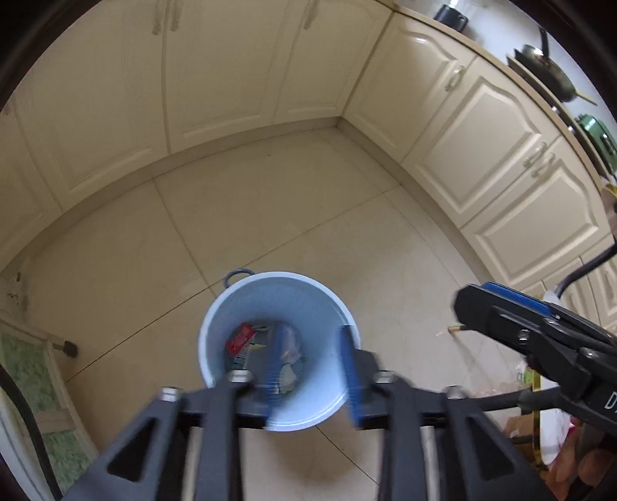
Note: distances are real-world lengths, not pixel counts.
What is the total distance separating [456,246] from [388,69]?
90.6 centimetres

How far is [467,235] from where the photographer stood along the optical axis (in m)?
0.961

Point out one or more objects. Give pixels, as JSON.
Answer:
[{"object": "blue trash bucket", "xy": [247, 293]}]

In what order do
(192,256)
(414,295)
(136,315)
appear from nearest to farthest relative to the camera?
(136,315), (192,256), (414,295)

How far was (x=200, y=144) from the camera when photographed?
2.557 feet

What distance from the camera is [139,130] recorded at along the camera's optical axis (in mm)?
536

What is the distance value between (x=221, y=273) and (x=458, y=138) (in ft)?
3.380

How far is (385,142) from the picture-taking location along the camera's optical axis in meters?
1.070

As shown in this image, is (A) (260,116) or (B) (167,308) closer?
(B) (167,308)

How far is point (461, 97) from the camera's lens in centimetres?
63.8

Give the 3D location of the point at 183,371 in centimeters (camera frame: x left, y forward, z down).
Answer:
(31.8, 53.1, 25.1)

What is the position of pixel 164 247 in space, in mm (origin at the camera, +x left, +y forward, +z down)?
(438, 655, -78)

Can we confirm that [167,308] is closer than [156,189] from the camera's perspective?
Yes

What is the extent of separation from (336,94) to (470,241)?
939 millimetres

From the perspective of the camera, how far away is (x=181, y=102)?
0.560m

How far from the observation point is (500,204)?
75.0 cm

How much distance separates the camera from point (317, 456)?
1.581ft

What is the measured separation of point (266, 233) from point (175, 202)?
346 millimetres
